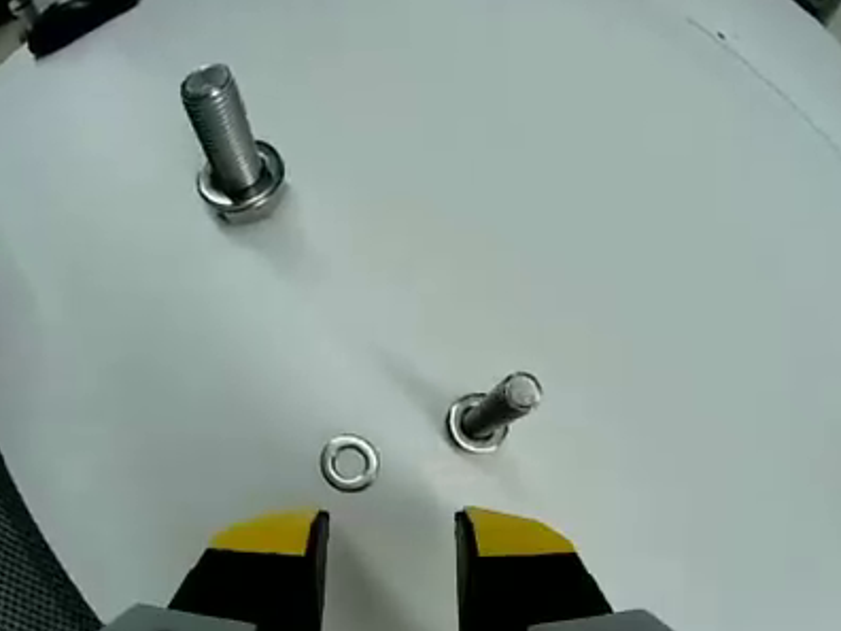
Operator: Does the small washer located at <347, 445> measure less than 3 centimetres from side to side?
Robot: yep
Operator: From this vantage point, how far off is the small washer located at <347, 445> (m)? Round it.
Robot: 0.15 metres
